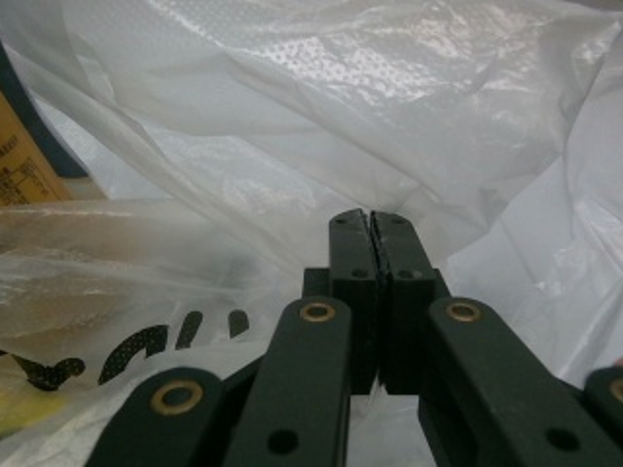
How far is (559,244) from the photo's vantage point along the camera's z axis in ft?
0.52

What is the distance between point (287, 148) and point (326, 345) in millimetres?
88

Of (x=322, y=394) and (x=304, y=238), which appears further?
(x=304, y=238)

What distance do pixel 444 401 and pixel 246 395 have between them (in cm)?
3.1

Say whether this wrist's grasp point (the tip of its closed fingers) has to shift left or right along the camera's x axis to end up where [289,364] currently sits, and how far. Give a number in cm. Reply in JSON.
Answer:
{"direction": "left", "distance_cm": 2.0}

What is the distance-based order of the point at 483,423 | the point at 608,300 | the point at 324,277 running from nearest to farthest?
1. the point at 483,423
2. the point at 324,277
3. the point at 608,300

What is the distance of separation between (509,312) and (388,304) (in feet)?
0.29

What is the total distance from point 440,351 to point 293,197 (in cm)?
8.3

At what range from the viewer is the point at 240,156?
0.480ft

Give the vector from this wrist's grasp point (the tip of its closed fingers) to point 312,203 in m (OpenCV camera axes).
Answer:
(-0.016, -0.016, 0.022)

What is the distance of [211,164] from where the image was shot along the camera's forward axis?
144mm

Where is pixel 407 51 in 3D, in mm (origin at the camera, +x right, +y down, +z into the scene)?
(30, -57, 131)

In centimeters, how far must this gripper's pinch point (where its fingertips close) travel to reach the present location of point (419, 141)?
3.9

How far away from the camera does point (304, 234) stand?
13.2cm

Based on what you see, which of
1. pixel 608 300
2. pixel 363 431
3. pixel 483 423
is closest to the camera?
pixel 483 423

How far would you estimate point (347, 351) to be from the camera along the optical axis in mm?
61

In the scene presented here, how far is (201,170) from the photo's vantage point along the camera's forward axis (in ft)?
0.47

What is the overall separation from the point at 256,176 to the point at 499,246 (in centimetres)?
9.7

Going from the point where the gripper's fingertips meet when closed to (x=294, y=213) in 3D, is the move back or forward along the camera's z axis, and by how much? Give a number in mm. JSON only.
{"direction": "forward", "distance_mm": 23}

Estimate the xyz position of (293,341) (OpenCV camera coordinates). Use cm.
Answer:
(-0.3, 1.6, 6.3)

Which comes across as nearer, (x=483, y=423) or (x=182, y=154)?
(x=483, y=423)

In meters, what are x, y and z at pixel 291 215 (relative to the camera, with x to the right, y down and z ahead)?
(-0.006, -0.006, 0.135)

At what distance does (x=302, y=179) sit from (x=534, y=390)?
99 millimetres

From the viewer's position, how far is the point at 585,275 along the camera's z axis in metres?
0.15

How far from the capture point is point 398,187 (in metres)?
0.12

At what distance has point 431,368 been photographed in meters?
0.07
